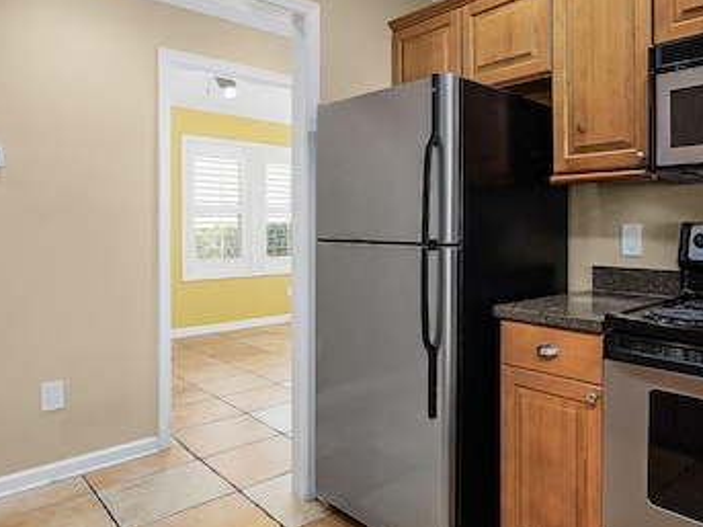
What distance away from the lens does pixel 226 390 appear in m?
4.52

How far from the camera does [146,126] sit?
3.32m

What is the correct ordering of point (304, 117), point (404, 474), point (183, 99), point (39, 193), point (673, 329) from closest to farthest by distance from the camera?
point (673, 329) < point (404, 474) < point (304, 117) < point (39, 193) < point (183, 99)

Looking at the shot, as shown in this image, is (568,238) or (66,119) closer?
(568,238)

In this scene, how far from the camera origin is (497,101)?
2008mm

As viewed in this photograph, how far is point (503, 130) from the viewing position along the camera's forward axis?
2.03m

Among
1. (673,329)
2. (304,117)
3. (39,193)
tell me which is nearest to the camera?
(673,329)

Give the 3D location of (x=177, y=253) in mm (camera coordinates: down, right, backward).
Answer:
(-136, -1782, -6468)

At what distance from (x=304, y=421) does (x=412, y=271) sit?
1.03 m

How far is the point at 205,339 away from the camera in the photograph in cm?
649

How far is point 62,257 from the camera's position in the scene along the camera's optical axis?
3138 millimetres

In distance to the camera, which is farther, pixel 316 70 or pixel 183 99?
pixel 183 99

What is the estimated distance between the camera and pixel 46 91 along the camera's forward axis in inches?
119

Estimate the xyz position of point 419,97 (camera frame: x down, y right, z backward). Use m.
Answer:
(-0.59, 0.25, -1.96)

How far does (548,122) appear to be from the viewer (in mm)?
2209

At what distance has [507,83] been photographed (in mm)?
2288

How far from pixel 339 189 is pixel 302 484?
1360mm

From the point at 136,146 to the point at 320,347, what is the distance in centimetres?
162

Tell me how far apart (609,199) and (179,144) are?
202 inches

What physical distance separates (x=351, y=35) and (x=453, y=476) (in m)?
2.02

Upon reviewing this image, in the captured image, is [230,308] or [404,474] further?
[230,308]

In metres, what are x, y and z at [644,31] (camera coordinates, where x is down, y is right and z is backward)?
(-0.80, 1.02, -1.78)

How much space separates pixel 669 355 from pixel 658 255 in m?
0.80
